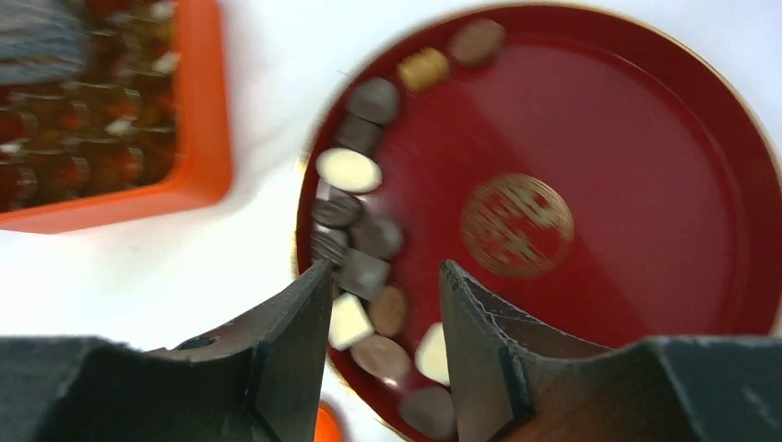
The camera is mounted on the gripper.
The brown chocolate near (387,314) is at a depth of 25.8 cm.
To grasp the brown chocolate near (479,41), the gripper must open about 3.7 cm.
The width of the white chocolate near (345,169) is 2.8 cm.
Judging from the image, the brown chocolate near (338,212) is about 3.5 cm long.
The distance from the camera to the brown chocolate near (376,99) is 27.5 cm.
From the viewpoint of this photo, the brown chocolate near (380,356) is 25.3 cm away.
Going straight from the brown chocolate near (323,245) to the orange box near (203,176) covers 9.2 cm.
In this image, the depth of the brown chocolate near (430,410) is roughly 24.4 cm.
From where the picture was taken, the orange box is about 26.5 cm away.
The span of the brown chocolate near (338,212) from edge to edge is 2.2 cm.
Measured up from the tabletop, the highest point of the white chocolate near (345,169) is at 2.2 cm.
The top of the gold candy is 1.8 cm above the tabletop.
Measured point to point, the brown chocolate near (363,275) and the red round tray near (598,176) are 17.0 cm apart.
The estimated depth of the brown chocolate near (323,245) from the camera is 27.1 cm.
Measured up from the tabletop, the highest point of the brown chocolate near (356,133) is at 2.0 cm.
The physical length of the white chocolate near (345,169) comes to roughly 4.5 cm.
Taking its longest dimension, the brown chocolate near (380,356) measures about 3.7 cm.
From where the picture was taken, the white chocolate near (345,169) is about 27.4 cm away.
